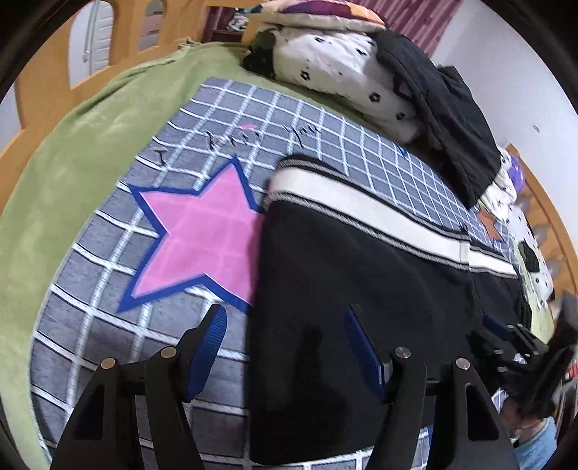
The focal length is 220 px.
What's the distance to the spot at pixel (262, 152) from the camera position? 25.0 centimetres
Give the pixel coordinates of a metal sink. I don't see any metal sink in this image.
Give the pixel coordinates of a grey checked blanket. (108, 271)
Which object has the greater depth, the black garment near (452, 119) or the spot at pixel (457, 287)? the black garment near (452, 119)
